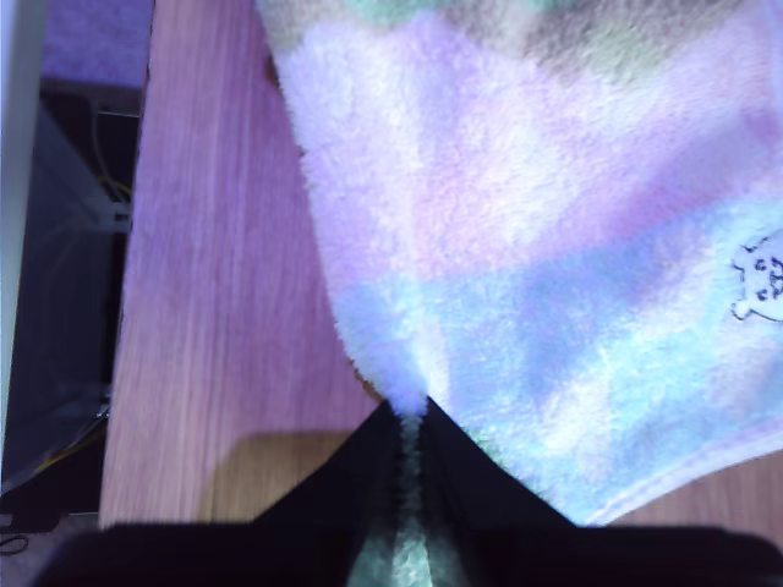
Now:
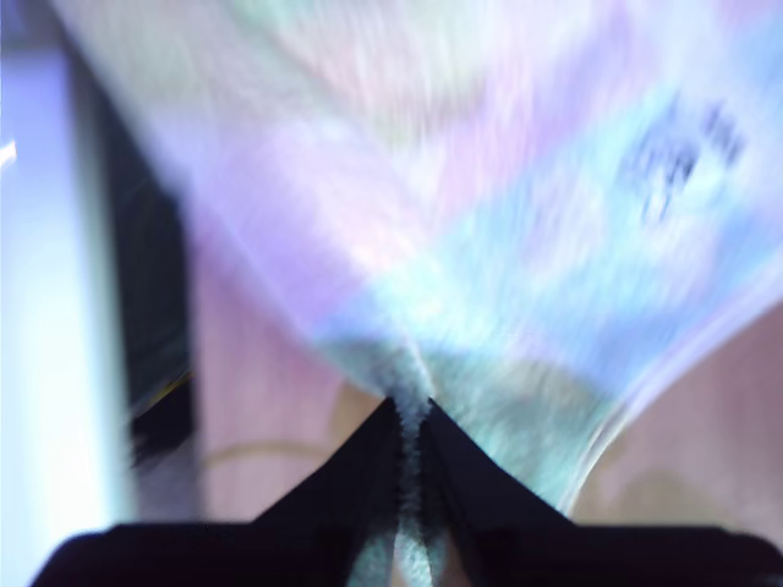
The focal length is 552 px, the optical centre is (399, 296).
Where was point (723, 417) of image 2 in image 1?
hidden
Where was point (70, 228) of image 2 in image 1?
out of view
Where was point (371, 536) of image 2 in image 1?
on the gripper
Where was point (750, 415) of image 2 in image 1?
hidden
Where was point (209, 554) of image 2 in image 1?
on the gripper
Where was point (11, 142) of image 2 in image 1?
out of view
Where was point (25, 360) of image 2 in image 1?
out of view
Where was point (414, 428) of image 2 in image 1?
on the gripper
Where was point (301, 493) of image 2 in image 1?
on the gripper
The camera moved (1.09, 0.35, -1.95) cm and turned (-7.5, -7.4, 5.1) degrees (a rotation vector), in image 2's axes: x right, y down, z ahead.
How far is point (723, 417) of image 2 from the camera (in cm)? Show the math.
Match in image 1: hidden, so can't triangulate
Depth ~ 19.1 cm
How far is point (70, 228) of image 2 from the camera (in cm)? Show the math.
Match in image 1: out of view, so can't triangulate
Depth ~ 17.0 cm
